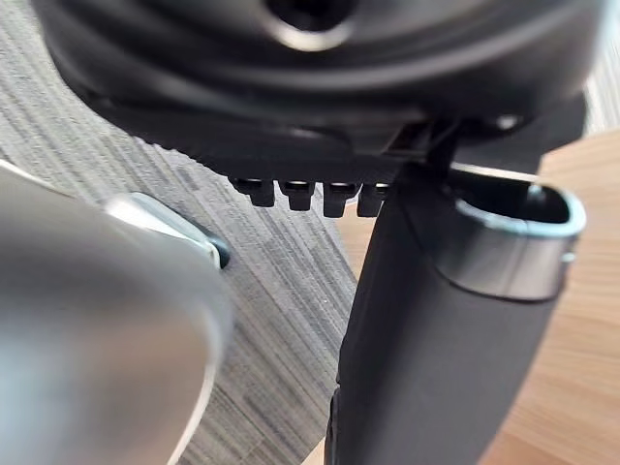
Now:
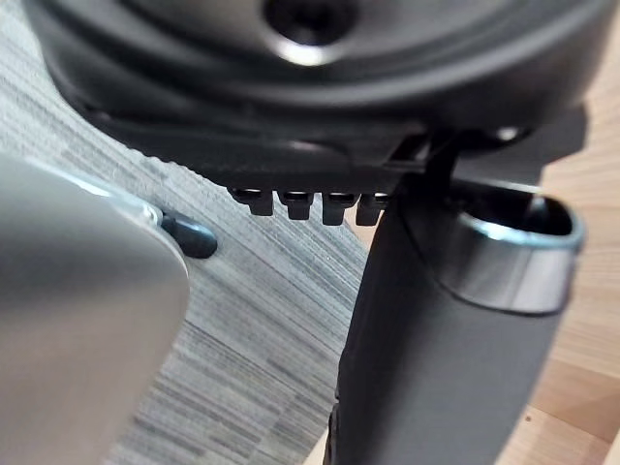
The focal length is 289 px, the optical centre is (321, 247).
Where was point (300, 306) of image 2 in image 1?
[289, 344]
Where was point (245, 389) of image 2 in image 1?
[213, 425]
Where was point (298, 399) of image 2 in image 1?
[264, 445]
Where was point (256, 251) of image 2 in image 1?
[262, 280]
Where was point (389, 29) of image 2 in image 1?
moved
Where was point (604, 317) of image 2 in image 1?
[590, 407]
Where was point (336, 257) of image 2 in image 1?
[333, 301]
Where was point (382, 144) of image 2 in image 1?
on the gripper
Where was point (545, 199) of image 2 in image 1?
on the gripper
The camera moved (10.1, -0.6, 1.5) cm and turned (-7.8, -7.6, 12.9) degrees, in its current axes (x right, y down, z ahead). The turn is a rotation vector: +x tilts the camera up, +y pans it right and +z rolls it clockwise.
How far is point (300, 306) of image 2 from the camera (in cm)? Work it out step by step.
In image 1: (289, 344)
Lens distortion: small
Without the rotation = (289, 344) rotated by (7.8, 7.6, -12.9) degrees = (345, 302)
Shift in x = 345 − 300 = 45 px
Pixels from centre = 345 − 321 = 24 px
Depth = (focal length × move right − pixels from centre × move ahead) ÷ shift = (289 × 10.1 − 24 × 1.5) ÷ 45 = (2918.9 − 36) ÷ 45 = 2882.9 ÷ 45 = 64.1 cm
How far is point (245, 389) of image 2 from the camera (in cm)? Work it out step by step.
In image 1: (213, 425)
Lens distortion: small
Without the rotation = (213, 425) rotated by (7.8, 7.6, -12.9) degrees = (294, 384)
Shift in x = 294 − 245 = 49 px
Pixels from centre = 294 − 321 = -27 px
Depth = (focal length × move right − pixels from centre × move ahead) ÷ shift = (289 × 10.1 − (-27) × 1.5) ÷ 49 = (2918.9 − (-40.5)) ÷ 49 = 2959.4 ÷ 49 = 60.4 cm
